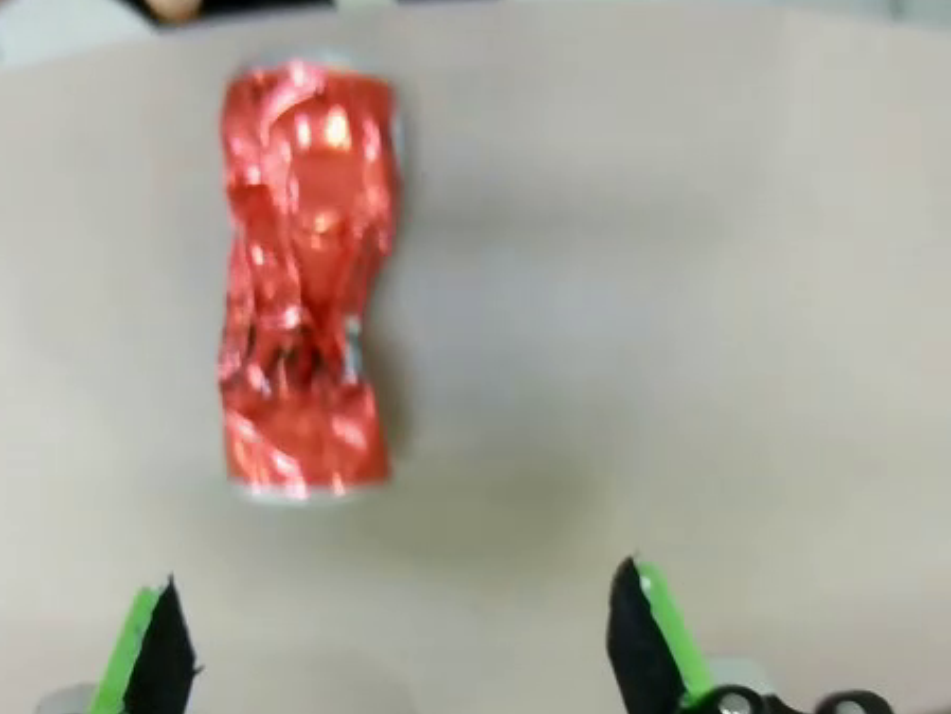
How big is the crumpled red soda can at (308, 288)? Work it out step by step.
Actual size ~ 12.2 cm
Edges: (307, 499), (311, 62)
Size in the image = sqrt((311 - 307)**2 + (499 - 62)**2) = 437 px
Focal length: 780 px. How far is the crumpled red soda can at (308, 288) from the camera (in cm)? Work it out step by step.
Depth = focal length * actual size / size in the image = 780 * 12.2 / 437 = 21.8 cm
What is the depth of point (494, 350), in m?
0.250
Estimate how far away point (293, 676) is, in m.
0.267
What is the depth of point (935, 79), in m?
0.217
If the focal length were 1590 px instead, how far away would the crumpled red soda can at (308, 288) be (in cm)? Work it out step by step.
Depth = focal length * actual size / size in the image = 1590 * 12.2 / 437 = 44.4 cm
